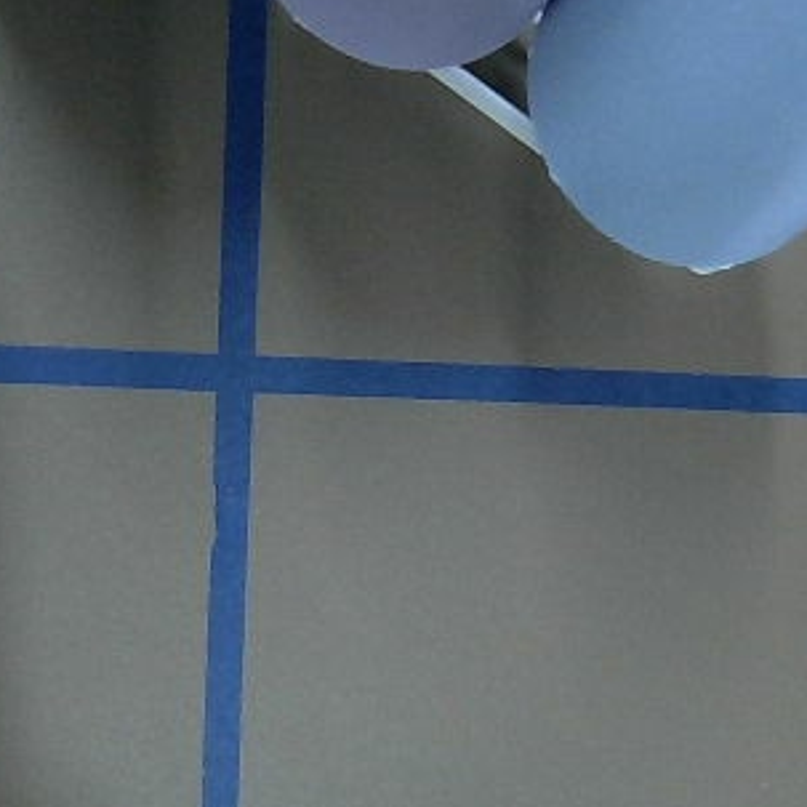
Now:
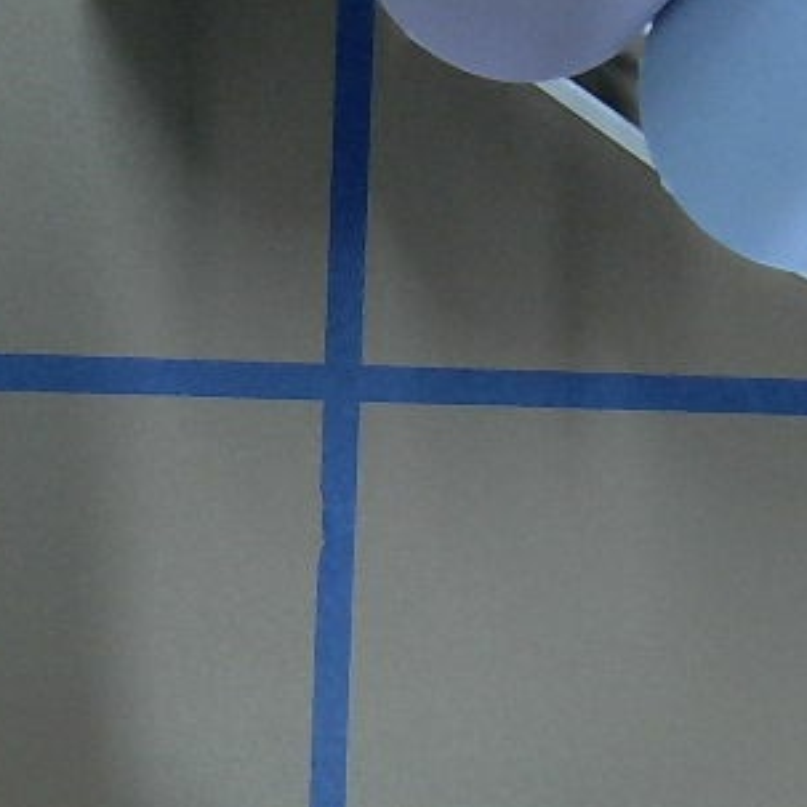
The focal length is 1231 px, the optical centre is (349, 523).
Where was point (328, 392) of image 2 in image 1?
[221, 382]
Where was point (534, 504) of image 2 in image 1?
[428, 497]
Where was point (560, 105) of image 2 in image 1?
[452, 93]
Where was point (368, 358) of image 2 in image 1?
[262, 348]
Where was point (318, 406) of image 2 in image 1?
[210, 396]
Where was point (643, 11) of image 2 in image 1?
[533, 0]
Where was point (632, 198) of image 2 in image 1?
[526, 190]
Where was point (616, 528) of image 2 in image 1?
[510, 521]
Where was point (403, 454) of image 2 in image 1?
[297, 445]
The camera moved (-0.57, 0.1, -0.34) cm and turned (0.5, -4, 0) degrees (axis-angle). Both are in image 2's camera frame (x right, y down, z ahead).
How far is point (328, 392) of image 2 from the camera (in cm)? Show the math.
Same point in image 1: (221, 382)
Lens distortion: small
Without the rotation = (221, 382) rotated by (-0.5, 4, 0) degrees = (307, 394)
Disparity in x = 307 − 328 = -21 px
Pixels from centre = 307 − 349 = -42 px
Depth = (focal length × move right − pixels from centre × move ahead) / disparity = (1231 × (-0.57) − (-42) × (-0.34)) / (-21) = (-701.67 − 14.28) / (-21) = -715.95 / (-21) = 34.1 cm
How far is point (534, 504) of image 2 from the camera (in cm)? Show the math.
Same point in image 1: (428, 497)
Lens distortion: small
Without the rotation = (428, 497) rotated by (-0.5, 4, 0) degrees = (515, 508)
Disparity in x = 515 − 534 = -19 px
Pixels from centre = 515 − 349 = 166 px
Depth = (focal length × move right − pixels from centre × move ahead) / disparity = (1231 × (-0.57) − 166 × (-0.34)) / (-19) = (-701.67 − (-56.44)) / (-19) = -645.23 / (-19) = 34.0 cm
